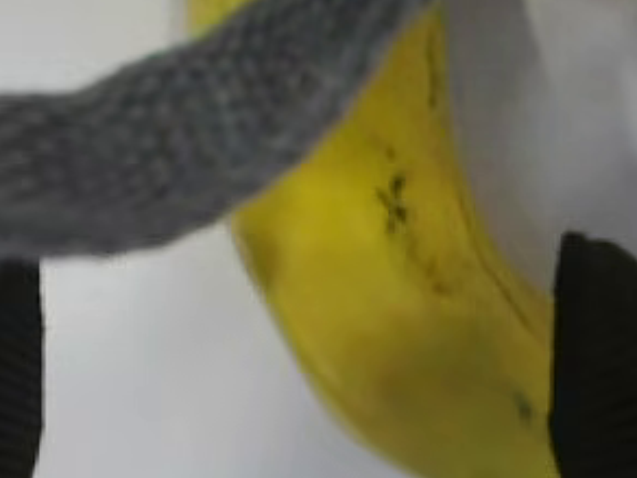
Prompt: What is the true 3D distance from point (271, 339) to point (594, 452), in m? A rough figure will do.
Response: I'd say 0.08 metres.

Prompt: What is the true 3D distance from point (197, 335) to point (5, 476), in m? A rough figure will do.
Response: I'd say 0.08 metres.

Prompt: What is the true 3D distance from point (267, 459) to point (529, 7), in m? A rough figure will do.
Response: I'd say 0.09 metres.

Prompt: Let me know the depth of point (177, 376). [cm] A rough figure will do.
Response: The camera is 19 centimetres from point (177, 376).

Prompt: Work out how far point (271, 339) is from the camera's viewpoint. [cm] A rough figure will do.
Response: Looks like 19 centimetres.

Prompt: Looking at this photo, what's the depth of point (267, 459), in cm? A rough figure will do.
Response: About 20 centimetres.

